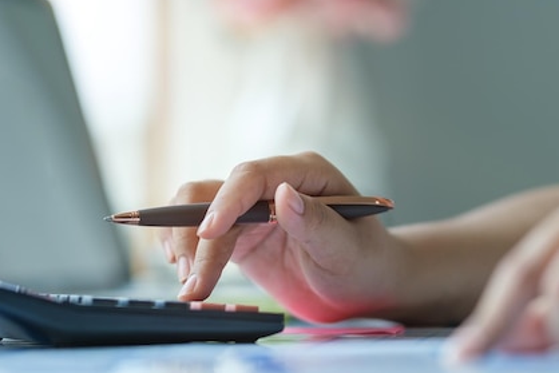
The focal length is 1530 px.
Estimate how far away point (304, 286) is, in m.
0.831
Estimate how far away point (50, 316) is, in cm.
63.9
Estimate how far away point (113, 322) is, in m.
0.651
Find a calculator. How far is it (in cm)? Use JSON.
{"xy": [67, 309], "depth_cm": 64.4}
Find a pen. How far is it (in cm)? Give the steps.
Position in the image: (250, 215)
Edges: (103, 218), (392, 205)
Apparent size = √((392 - 103)² + (218 - 205)²) = 289 px
Real size ≈ 14.1 cm
Distance from the camera = focal length × real size / apparent size = 1530 × 14.1 / 289 = 74.6 cm
